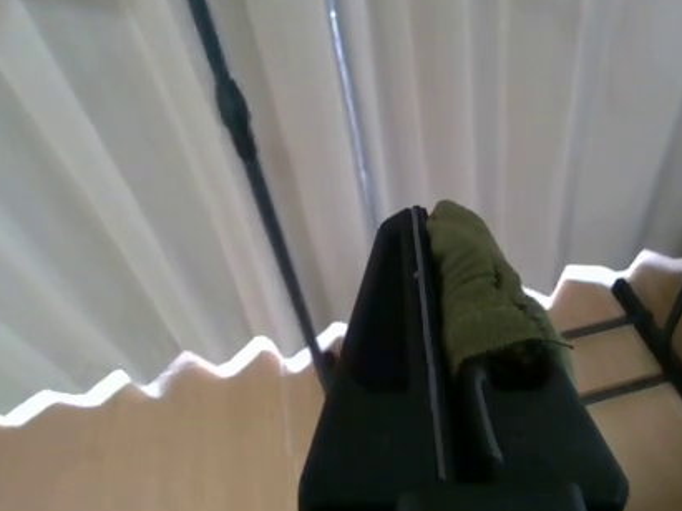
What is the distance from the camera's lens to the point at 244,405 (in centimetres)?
127.4

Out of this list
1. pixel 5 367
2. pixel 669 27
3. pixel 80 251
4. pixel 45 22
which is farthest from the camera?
pixel 5 367

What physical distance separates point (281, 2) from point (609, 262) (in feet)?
3.186

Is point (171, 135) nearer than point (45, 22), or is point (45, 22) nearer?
point (45, 22)

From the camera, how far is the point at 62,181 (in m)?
0.943

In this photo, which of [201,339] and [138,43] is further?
[201,339]

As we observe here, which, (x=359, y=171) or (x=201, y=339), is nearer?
(x=359, y=171)

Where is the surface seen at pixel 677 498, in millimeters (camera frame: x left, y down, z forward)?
(-628, 455, 962)

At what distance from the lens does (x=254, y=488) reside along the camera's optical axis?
3.744ft

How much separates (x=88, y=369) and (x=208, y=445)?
1.088 ft

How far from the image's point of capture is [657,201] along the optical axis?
1.127 meters

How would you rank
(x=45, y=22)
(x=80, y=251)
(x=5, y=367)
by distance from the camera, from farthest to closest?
1. (x=5, y=367)
2. (x=80, y=251)
3. (x=45, y=22)

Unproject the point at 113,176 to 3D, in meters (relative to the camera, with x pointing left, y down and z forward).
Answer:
(0.362, -0.127, 0.898)

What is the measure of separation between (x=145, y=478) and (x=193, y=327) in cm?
33.5

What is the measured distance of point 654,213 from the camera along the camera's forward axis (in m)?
1.154

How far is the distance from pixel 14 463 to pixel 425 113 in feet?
3.904

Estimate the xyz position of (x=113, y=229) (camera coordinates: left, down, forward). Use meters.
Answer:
(0.416, -0.049, 1.032)

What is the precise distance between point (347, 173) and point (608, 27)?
1.590 feet

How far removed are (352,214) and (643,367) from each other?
0.729 meters

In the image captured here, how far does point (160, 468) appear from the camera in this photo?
1.211 m

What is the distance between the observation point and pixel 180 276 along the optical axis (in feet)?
3.576

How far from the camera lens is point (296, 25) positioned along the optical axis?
2.529 ft

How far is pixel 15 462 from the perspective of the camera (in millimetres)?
1289
